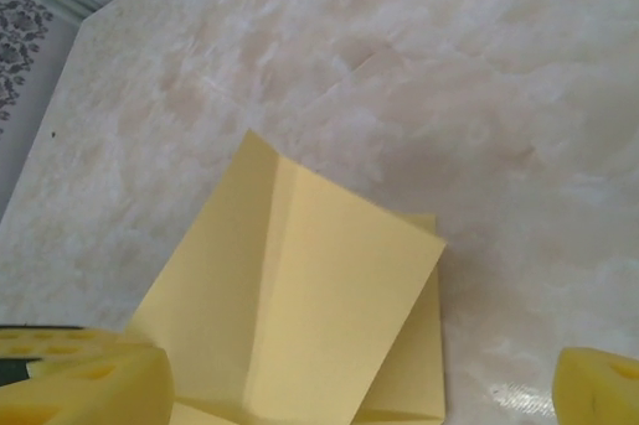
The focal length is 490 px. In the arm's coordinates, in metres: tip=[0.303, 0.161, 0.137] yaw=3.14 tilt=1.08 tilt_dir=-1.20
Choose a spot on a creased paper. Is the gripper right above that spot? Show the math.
Creased paper: pixel (323, 306)
Where the gripper would land: (550, 412)
Error right in the picture ~ -0.045 m
Error up in the picture ~ 0.030 m
Picture right, in the arm's axes = (cos(yaw), sin(yaw)) = (cos(3.14), sin(3.14)) = (-1.000, 0.002)
Picture up, in the arm's axes = (-sin(yaw), cos(yaw)) = (-0.002, -1.000)
Move = error right * picture right + error up * picture up = -0.045 * (-1.000, 0.002) + 0.030 * (-0.002, -1.000) = (0.045, -0.030) m
New position = tip + move = (0.303, 0.161) + (0.045, -0.030) = (0.348, 0.131) m
Distance to move = sqrt(0.045**2 + (-0.030)**2) = 0.054 m
Lined up (within 0.02 m)? 0.054 >= 0.02, so no
